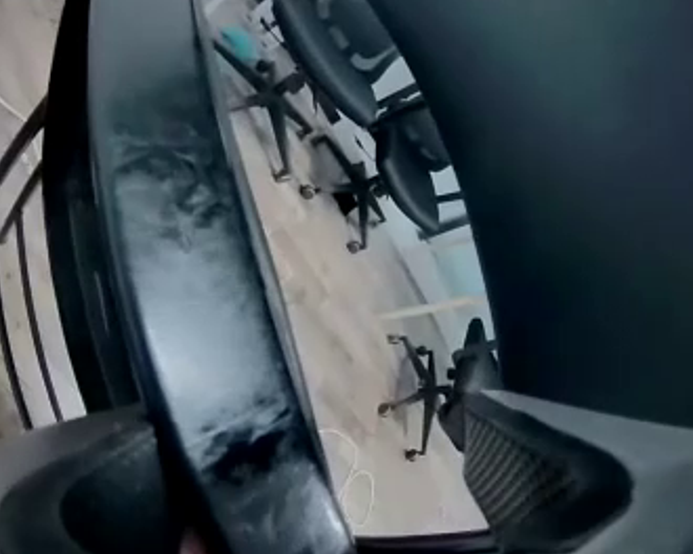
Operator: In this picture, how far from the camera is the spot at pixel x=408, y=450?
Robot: about 5.5ft
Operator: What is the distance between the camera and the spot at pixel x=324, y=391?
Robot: about 4.1ft
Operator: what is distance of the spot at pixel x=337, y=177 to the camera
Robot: about 5.6ft
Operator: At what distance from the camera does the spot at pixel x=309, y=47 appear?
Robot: about 2.6ft
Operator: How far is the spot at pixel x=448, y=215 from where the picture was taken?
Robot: about 7.6ft
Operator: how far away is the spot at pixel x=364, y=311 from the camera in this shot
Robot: about 5.4ft
